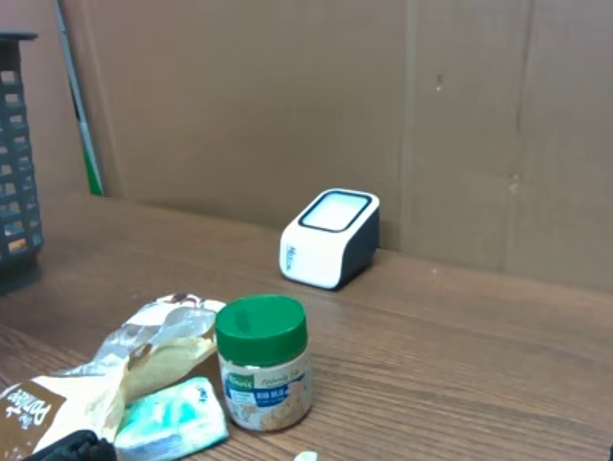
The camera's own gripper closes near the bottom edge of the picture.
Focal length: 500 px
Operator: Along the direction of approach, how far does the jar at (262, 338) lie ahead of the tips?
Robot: 218mm forward.
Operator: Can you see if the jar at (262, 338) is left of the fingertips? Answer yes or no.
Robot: yes
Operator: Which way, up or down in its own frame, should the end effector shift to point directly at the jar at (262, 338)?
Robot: Down.
